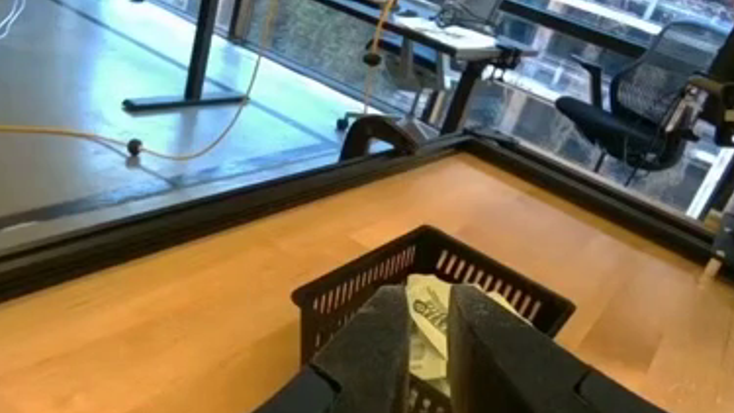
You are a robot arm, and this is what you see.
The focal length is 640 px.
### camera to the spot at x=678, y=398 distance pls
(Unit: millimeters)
438 millimeters

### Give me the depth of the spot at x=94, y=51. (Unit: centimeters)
322.8 centimeters

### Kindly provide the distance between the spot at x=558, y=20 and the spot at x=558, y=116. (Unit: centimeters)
46.0 centimeters

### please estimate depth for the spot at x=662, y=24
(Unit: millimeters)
2909 millimeters

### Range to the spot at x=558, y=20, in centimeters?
306.7 centimeters

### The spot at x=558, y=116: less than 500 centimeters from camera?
yes

